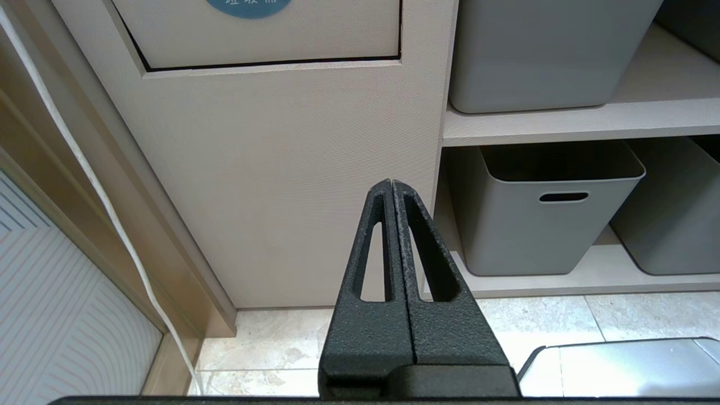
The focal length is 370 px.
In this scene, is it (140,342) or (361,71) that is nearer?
(361,71)

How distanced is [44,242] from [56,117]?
0.180 metres

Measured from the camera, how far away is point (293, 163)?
0.520 m

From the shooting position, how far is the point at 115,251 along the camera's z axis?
1.789 ft

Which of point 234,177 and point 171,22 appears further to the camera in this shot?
point 234,177

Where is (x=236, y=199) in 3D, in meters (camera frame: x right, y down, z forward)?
(-0.194, -0.013, 0.568)

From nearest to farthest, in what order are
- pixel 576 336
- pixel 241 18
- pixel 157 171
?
pixel 241 18 → pixel 157 171 → pixel 576 336

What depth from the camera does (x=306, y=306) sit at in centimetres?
84.0

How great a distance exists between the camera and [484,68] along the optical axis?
48.2cm

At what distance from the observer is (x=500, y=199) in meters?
0.630

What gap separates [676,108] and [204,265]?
2.668 feet

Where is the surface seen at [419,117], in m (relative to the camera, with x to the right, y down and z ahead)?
(0.076, -0.117, 0.472)

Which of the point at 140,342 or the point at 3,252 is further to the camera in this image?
the point at 140,342

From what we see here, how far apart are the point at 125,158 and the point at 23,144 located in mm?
98

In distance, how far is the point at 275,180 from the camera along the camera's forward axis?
542mm

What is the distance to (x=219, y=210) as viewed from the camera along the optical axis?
58.4 centimetres

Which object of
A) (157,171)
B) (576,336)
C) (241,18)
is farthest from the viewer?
(576,336)

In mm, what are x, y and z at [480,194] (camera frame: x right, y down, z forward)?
(216, -26, 660)

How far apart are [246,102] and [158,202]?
0.221m

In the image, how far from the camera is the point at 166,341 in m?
0.706

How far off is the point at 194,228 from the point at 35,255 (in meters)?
0.209

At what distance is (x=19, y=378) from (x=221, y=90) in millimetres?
407

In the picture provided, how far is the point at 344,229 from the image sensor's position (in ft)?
2.056
